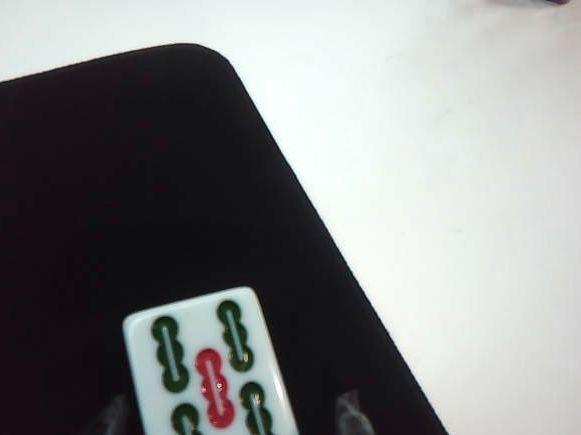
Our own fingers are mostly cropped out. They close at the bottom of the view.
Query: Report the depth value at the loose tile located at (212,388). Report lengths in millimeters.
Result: About 105 millimetres.
